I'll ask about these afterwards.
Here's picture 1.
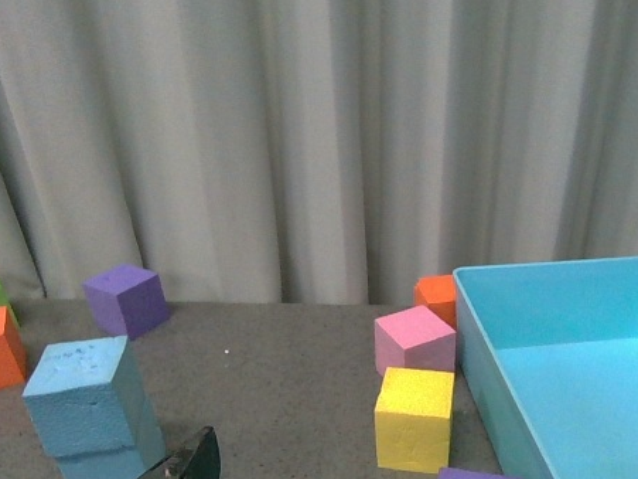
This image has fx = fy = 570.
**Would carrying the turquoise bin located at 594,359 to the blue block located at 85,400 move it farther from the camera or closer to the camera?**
closer

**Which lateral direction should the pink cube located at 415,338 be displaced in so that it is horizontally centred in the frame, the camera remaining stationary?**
left

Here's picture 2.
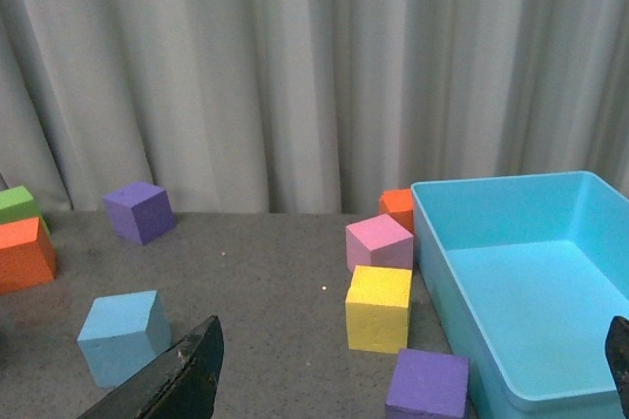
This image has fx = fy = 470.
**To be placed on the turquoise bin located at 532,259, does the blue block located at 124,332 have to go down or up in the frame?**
up

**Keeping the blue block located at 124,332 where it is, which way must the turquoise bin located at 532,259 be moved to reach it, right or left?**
left

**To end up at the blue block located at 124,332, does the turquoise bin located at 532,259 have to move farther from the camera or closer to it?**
closer

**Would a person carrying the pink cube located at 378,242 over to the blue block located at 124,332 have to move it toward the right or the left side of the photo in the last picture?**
left

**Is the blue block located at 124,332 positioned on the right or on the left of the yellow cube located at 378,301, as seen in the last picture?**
left

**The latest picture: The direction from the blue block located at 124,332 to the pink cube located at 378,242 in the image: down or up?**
up

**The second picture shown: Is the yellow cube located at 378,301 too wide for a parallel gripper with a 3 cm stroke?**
yes

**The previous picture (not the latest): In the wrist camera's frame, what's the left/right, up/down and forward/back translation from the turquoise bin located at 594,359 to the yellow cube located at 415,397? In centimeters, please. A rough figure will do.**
left: 20, then down: 2, then back: 16

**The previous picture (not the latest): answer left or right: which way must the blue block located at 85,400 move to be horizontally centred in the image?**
right

